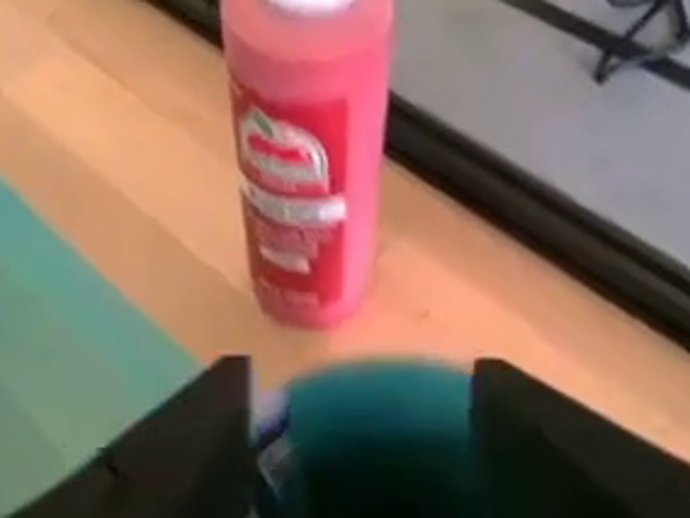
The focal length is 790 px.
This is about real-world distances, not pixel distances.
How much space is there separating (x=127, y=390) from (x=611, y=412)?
0.591 ft

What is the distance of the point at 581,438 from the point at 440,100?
1618 mm

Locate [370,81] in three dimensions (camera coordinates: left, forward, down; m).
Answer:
(-0.007, 0.223, -0.050)

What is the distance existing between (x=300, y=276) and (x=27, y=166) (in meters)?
0.162

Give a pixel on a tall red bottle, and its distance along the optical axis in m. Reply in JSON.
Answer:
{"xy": [309, 115], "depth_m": 0.224}

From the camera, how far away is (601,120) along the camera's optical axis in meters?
1.628

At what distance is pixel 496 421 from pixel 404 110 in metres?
0.282

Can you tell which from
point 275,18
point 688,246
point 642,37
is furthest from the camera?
point 642,37

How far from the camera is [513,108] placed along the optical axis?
1.647m

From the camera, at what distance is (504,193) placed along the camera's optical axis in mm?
339

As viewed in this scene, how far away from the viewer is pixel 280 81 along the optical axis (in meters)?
0.217

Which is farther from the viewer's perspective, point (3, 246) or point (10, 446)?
point (3, 246)

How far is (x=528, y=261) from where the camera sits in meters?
0.337

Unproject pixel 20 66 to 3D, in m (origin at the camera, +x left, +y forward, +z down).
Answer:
(0.171, 0.404, -0.101)

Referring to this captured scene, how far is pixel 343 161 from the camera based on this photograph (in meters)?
0.242

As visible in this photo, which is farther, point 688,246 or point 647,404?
point 688,246

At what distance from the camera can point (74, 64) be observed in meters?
0.406

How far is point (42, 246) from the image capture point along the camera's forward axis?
13.15 inches
